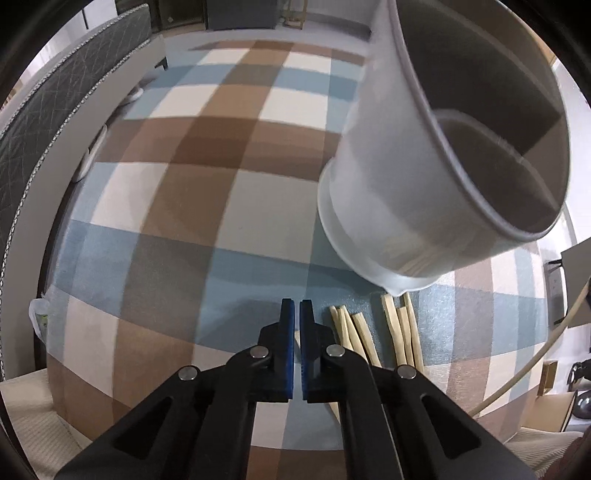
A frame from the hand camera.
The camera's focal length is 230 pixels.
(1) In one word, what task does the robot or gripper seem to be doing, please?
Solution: Grasping
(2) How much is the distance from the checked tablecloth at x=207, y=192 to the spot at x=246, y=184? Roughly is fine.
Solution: roughly 3 cm
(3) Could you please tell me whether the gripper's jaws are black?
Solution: Yes, the gripper's jaws are black.
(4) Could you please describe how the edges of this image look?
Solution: Dark and curved, with wide-angle distortion
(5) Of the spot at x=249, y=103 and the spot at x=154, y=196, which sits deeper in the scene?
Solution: The spot at x=249, y=103.
